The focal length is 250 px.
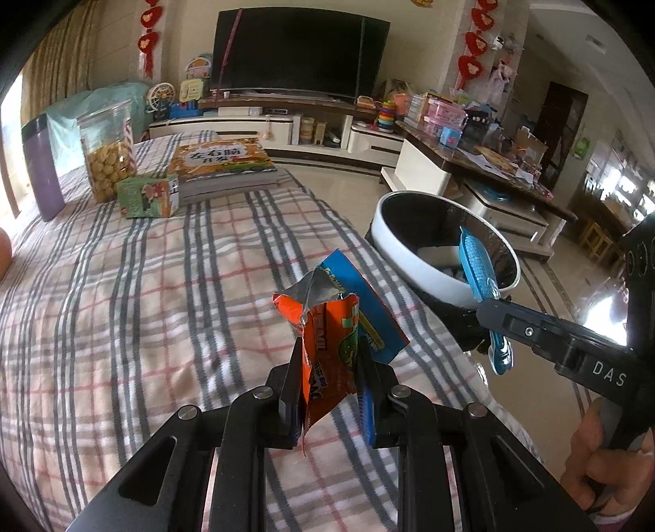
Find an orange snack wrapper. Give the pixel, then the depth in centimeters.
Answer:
(328, 348), 9.2 centimeters

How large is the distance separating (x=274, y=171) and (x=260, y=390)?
0.31 meters

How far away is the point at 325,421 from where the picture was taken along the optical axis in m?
0.14

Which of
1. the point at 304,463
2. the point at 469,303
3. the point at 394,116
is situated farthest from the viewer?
the point at 394,116

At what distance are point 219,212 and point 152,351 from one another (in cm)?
17.0

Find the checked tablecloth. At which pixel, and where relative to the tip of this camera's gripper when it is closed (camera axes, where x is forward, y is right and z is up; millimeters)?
[143,307], offset (36, -156, 13)

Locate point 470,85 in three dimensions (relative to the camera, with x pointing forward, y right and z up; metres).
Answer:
(1.330, 1.108, 1.569)

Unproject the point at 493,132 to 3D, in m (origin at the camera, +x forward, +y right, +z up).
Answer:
(1.159, 1.030, 0.950)

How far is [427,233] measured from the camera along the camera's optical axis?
377 millimetres

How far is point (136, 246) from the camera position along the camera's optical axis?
8.14 inches

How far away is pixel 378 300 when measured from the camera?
13.0cm

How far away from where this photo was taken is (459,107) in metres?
1.02

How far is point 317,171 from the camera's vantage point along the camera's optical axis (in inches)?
62.07

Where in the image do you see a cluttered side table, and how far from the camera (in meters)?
(491, 156), 1.066 meters

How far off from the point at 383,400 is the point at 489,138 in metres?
1.77

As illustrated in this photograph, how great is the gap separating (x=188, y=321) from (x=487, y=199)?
132.3cm

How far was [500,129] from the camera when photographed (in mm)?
1155

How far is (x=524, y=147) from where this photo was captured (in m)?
1.23

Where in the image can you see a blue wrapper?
[364, 307]

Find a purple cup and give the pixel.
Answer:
[41, 164]

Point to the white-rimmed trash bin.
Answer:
(430,262)

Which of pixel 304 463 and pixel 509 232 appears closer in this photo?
pixel 304 463

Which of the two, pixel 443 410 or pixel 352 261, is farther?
pixel 352 261
